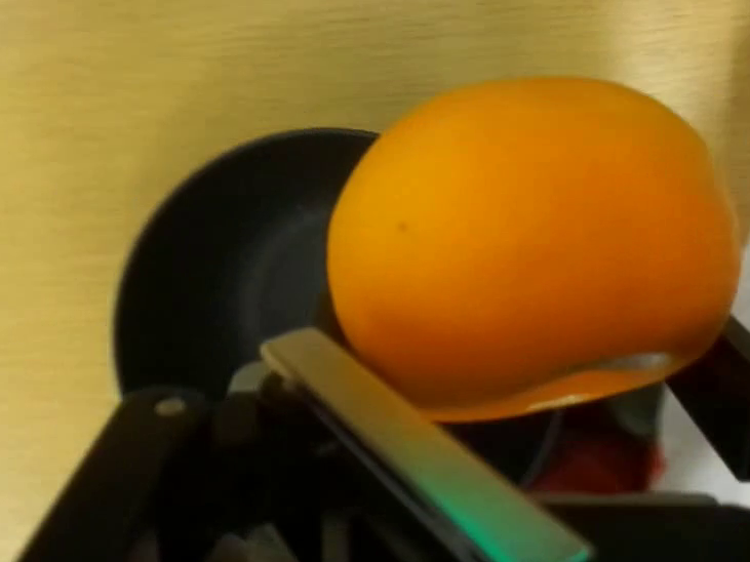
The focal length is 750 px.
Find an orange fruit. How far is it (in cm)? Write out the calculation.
Location: (536, 233)
Endpoints: (329, 284), (729, 201)
Size in the image = √((729 − 329)² + (284 − 201)²) = 409 px
Real size ≈ 7.0 cm
Depth = focal length × real size ÷ size in the image = 750 × 7.0 ÷ 409 = 12.8 cm
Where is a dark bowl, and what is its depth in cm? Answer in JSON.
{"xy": [226, 282], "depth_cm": 33.2}
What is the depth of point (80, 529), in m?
0.082
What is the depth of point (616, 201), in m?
0.120
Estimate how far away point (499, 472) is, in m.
0.291
